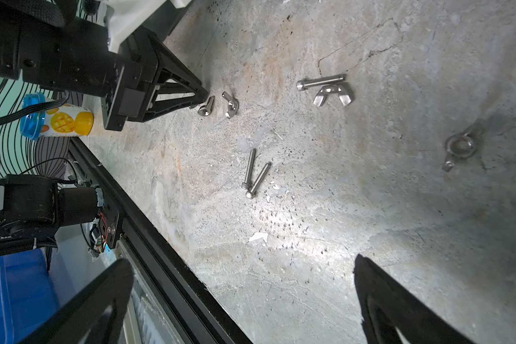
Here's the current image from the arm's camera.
From the wrist camera view, how far is the long screw located at <246, 184> from the fingertips? Round it.
~12cm
